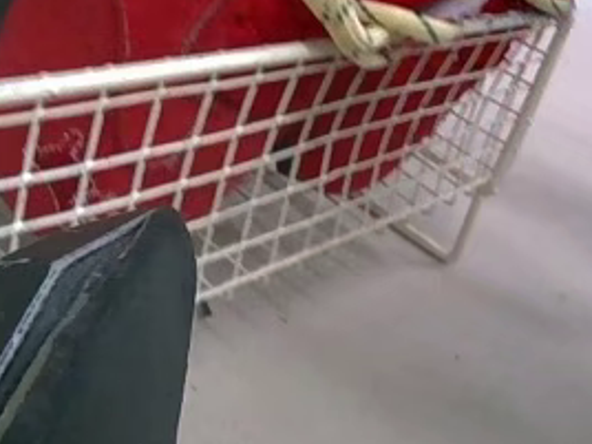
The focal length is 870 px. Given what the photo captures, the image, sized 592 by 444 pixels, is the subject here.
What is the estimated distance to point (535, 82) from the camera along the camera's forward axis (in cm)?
28.9

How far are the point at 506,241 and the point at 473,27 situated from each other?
13.9 centimetres

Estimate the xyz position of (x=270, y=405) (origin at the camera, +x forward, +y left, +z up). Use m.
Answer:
(0.246, 0.006, -0.050)

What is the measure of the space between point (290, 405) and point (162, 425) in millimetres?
170

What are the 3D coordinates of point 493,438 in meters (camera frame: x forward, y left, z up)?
(0.254, -0.058, -0.063)

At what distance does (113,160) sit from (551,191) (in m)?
0.26

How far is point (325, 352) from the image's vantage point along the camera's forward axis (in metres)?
0.27

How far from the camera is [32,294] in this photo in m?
0.07

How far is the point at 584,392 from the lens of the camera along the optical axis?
0.28 meters

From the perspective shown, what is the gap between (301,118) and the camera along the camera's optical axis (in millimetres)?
215

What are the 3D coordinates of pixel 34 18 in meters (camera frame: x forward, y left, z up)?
(0.196, 0.057, 0.045)

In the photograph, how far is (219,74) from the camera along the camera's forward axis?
181 millimetres

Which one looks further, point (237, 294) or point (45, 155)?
point (237, 294)

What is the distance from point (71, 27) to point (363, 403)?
0.13m

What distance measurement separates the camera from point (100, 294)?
0.07 meters

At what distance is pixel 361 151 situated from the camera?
0.26m

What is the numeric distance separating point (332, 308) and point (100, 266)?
215 millimetres

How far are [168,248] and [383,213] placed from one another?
251mm

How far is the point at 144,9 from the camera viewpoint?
0.19 m
